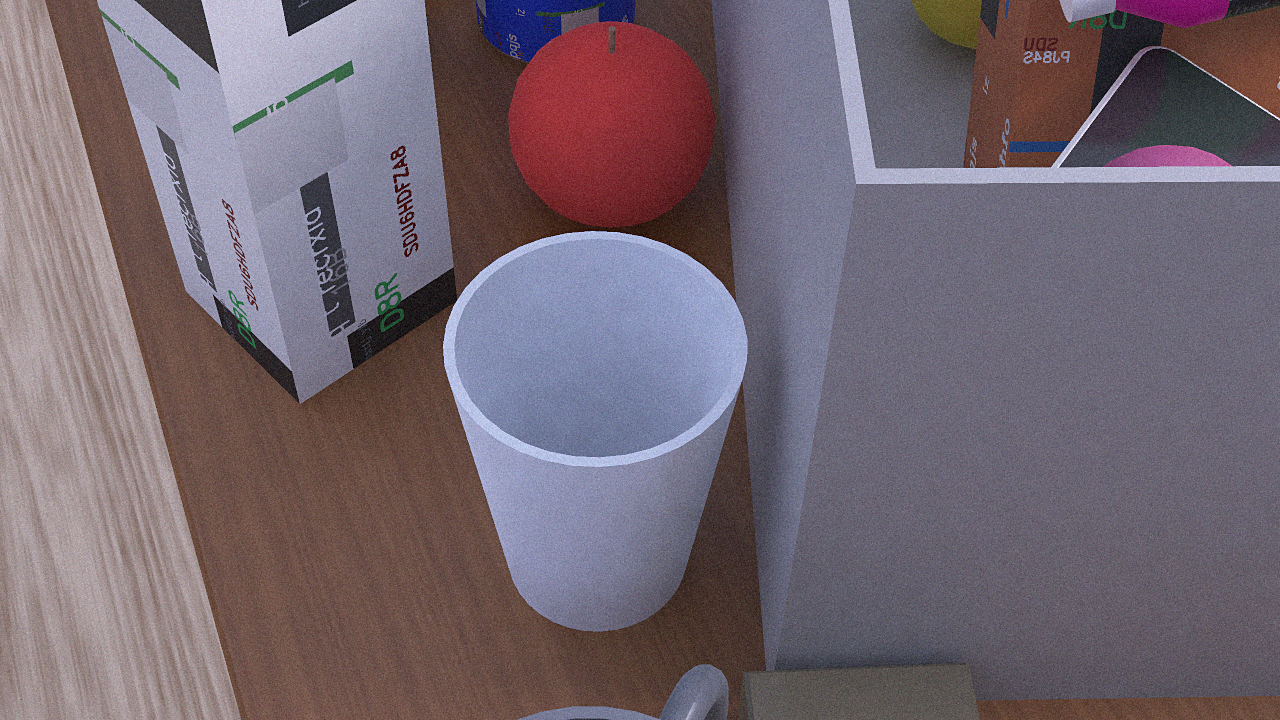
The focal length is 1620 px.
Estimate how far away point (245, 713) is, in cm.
48.4
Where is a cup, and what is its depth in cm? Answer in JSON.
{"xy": [596, 388], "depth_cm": 50.4}
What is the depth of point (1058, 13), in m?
0.52
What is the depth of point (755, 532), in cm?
52.5
